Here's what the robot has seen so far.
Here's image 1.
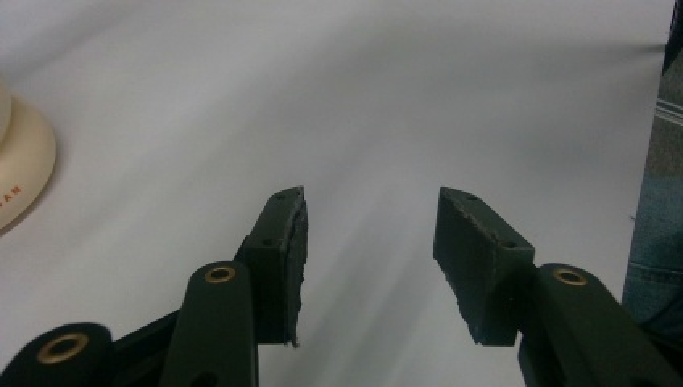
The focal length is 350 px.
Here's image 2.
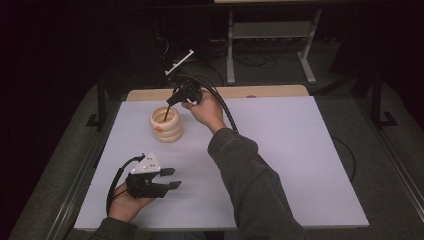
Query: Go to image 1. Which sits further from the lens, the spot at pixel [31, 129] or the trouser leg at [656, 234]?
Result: the trouser leg at [656, 234]
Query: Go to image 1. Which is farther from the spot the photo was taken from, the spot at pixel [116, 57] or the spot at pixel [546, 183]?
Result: The spot at pixel [116, 57] is deeper.
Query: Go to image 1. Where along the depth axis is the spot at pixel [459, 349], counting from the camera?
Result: The depth is 162 mm.
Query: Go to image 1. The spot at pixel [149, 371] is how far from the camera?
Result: The depth is 61 mm.
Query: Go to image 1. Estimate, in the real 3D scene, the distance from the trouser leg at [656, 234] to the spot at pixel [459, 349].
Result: Somewhere around 240 mm.
